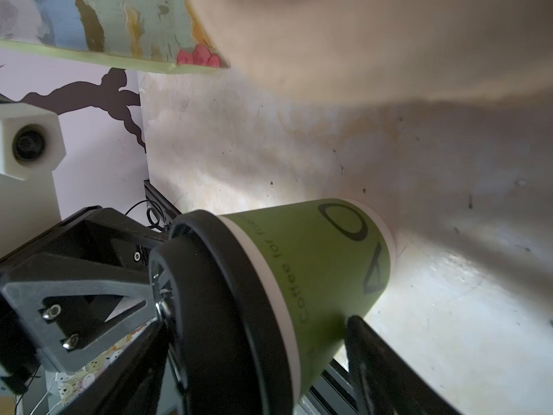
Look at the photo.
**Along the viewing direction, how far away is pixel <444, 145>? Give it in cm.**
Roughly 11.8 cm.

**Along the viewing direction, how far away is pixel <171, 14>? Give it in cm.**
Roughly 18.0 cm.

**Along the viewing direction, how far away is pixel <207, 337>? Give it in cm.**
Roughly 6.5 cm.

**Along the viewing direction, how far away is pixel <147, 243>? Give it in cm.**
Roughly 15.1 cm.

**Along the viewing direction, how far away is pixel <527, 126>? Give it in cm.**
Roughly 9.8 cm.

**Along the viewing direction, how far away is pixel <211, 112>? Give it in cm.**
Roughly 27.8 cm.

